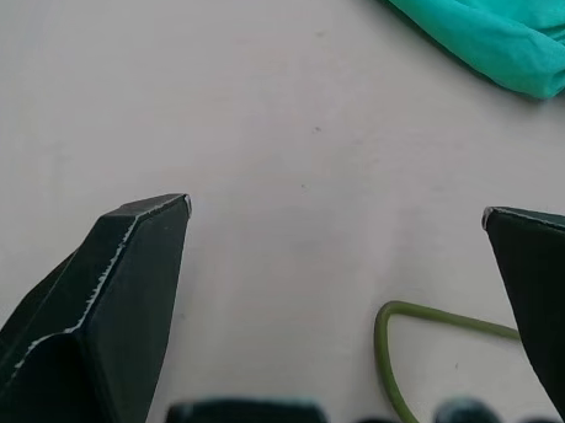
- Estimate depth: point [401, 240]. Answer in a sentence.
- Point [401, 240] has a depth from the camera of 170 millimeters.
- Estimate depth: point [100, 421]. Answer in a sentence.
- Point [100, 421] has a depth from the camera of 65 millimeters.
- Estimate depth: point [294, 260]. Answer in a sentence.
- Point [294, 260] has a depth from the camera of 156 millimeters.
- Estimate depth: point [213, 79]. Answer in a sentence.
- Point [213, 79] has a depth from the camera of 164 millimeters.
- Estimate depth: point [164, 208]. Answer in a sentence.
- Point [164, 208] has a depth from the camera of 87 millimeters.
- Estimate depth: point [540, 362]. Answer in a sentence.
- Point [540, 362] has a depth from the camera of 82 millimeters.
- What is the distance between the camera and point [430, 341]? Answer in a sentence.
- The camera's distance to point [430, 341] comes out to 163 millimeters.
